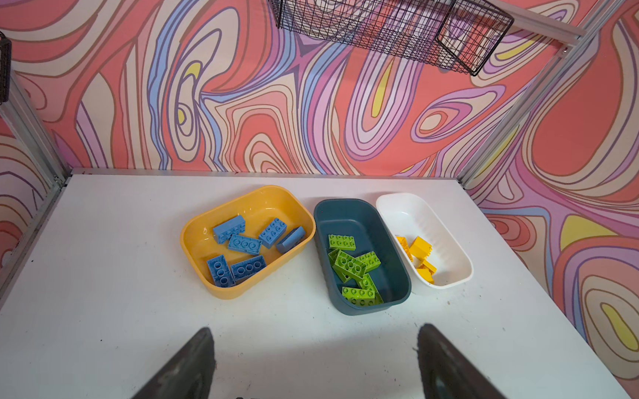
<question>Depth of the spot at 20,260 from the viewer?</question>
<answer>43 cm</answer>
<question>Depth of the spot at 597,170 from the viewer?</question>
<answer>62 cm</answer>
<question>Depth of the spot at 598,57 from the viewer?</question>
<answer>62 cm</answer>
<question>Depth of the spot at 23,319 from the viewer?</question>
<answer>36 cm</answer>
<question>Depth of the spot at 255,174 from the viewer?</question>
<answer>71 cm</answer>
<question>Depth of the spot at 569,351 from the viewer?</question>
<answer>56 cm</answer>
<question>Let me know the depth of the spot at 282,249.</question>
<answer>52 cm</answer>
